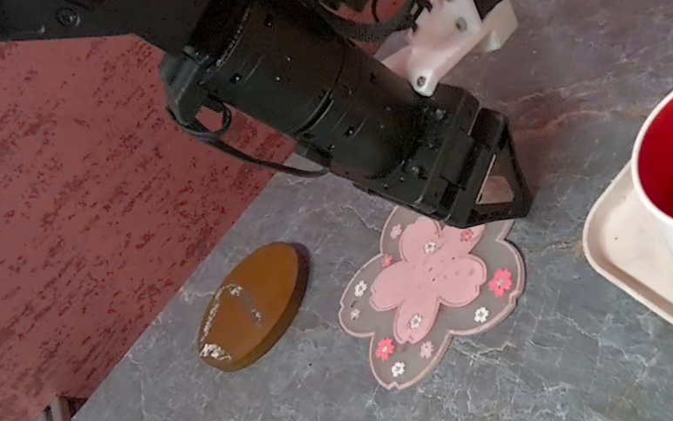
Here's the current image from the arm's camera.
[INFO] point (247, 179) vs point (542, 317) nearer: point (542, 317)
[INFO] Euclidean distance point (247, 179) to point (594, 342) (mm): 496
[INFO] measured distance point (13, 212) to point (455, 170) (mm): 471
